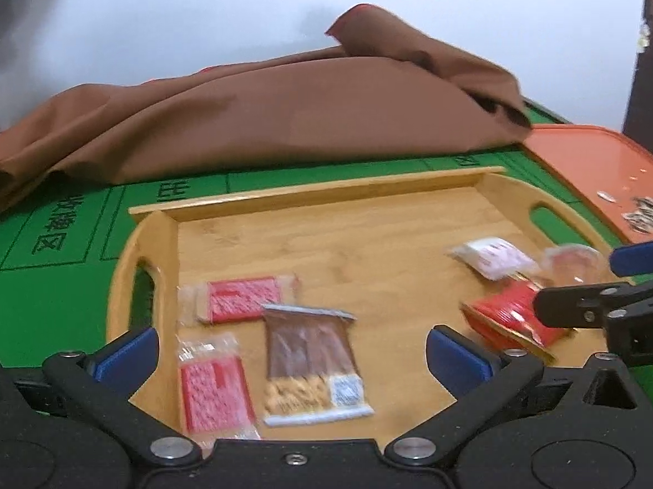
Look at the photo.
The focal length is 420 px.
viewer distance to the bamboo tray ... 33.1 cm
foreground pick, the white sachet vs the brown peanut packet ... the brown peanut packet
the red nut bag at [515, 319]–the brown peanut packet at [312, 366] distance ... 11.4 cm
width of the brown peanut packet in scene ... 4.7 cm
